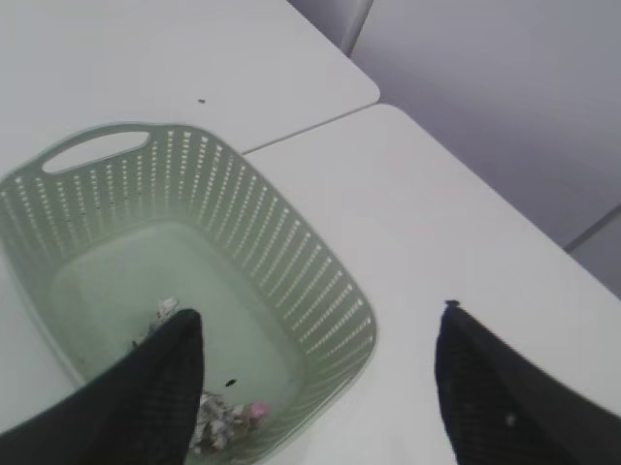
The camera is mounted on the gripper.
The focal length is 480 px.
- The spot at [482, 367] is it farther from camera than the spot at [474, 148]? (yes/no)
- no
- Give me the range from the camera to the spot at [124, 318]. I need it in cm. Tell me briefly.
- Maybe 32.8 cm.
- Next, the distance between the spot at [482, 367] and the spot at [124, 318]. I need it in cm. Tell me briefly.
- Around 28.9 cm, point to point.
